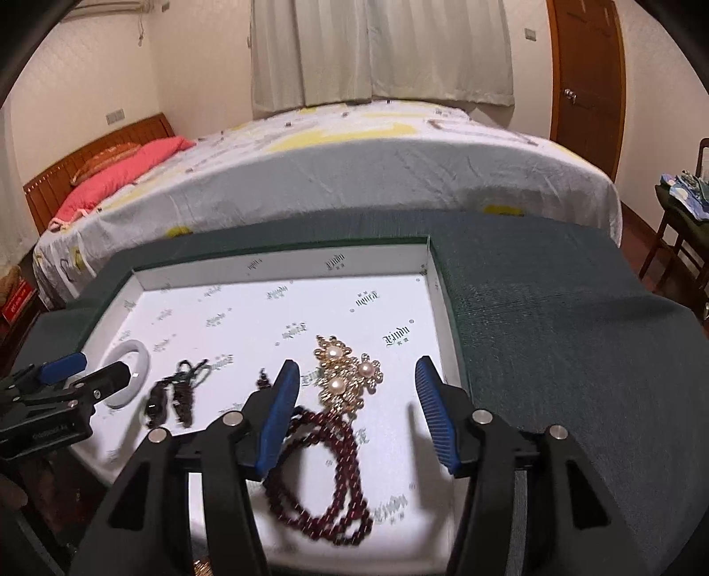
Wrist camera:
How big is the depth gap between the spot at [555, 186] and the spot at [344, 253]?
10.2 cm
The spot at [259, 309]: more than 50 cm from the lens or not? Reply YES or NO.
NO
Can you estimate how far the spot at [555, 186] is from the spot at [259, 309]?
44.3 cm
